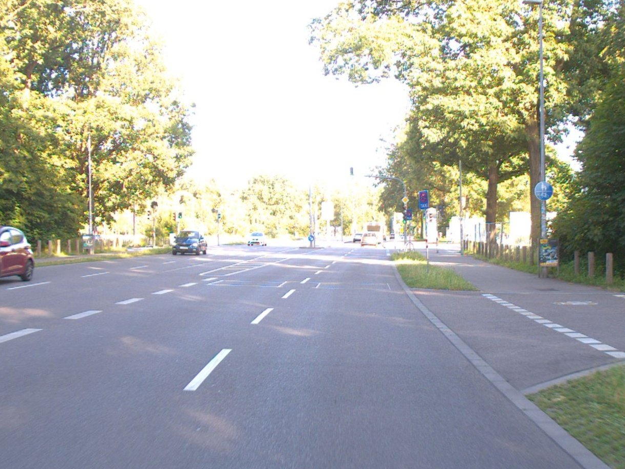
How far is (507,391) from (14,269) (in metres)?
17.2

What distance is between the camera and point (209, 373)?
911 cm

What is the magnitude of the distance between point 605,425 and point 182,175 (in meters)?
54.2

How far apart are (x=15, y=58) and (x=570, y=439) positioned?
43761 mm

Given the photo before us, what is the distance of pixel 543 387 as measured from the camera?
850 cm

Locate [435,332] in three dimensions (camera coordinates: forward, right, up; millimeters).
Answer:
(13214, 1971, -1488)

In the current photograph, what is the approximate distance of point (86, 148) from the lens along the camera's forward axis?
59.4 metres

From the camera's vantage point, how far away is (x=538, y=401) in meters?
7.80

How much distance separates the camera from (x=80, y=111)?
162 feet

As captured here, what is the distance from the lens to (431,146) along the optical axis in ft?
146

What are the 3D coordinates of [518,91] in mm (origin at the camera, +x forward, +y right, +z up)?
(38996, 9745, 6460)

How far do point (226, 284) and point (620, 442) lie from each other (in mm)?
18604

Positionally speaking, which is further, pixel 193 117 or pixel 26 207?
pixel 193 117

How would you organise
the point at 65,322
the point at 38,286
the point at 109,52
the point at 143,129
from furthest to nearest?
1. the point at 109,52
2. the point at 143,129
3. the point at 38,286
4. the point at 65,322

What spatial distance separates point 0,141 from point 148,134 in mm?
15241

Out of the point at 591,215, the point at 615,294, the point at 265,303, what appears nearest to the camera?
the point at 265,303

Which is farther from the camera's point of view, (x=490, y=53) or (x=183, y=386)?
(x=490, y=53)

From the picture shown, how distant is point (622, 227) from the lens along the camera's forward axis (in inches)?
886

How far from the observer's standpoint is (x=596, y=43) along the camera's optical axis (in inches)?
901

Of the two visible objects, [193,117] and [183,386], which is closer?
[183,386]

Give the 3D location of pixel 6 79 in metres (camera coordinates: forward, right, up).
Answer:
(41.19, -15.01, 7.27)

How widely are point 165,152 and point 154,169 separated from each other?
222 centimetres

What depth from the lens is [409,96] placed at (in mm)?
41724
